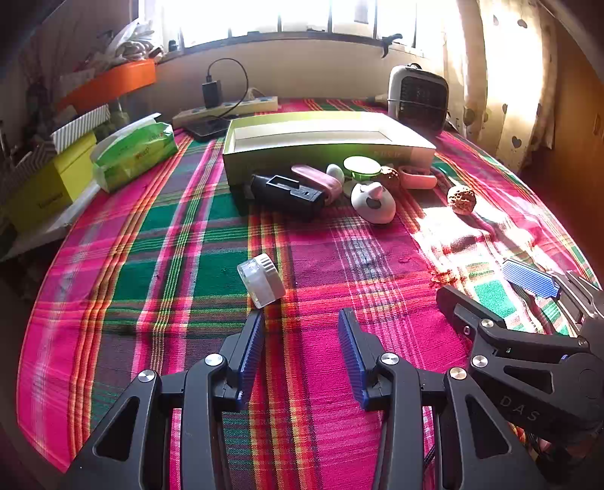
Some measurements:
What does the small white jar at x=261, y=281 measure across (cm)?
1.9 cm
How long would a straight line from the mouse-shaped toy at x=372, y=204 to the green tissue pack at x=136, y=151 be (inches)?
12.7 in
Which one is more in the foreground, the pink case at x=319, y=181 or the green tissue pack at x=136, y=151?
the pink case
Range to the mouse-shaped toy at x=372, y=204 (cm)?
17.2 cm
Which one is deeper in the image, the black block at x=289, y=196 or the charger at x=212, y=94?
the charger
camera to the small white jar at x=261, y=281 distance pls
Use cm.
11.8 cm
